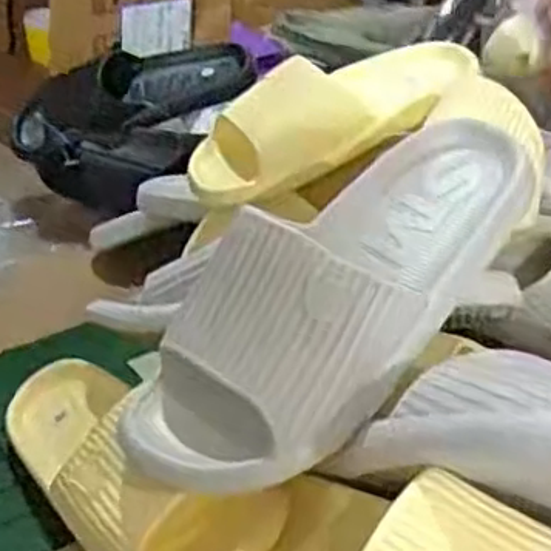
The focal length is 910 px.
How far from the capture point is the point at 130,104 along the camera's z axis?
94.1 cm

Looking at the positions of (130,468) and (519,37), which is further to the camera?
(519,37)

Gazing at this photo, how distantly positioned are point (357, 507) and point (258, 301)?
13.2 cm

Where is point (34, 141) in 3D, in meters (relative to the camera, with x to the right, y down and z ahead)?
(-0.254, -0.142, 0.950)

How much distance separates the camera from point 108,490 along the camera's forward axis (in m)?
0.518

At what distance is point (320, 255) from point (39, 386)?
0.261 m

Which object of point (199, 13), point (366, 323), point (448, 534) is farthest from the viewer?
point (199, 13)

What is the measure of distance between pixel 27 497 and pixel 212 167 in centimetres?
27.3

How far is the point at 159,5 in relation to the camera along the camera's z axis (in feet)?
3.709

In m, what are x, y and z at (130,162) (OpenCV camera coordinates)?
(-0.153, -0.119, 0.952)

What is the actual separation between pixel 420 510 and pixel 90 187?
1.992ft

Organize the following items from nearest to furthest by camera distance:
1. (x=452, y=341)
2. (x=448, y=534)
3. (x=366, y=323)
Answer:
(x=448, y=534) → (x=366, y=323) → (x=452, y=341)

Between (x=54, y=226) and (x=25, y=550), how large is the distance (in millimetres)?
439

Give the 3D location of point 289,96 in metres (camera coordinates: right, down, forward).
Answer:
(0.011, -0.139, 0.704)

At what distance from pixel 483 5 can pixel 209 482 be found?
1.157m

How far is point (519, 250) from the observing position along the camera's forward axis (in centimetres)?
71.2

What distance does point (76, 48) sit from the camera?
3.597 feet

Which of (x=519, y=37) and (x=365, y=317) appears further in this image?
(x=519, y=37)

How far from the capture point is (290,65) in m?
0.716

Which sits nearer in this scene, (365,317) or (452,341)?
(365,317)

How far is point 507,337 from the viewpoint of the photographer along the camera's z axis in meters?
0.648

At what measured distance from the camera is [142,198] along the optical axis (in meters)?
0.821

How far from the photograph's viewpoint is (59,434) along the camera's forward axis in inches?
24.35
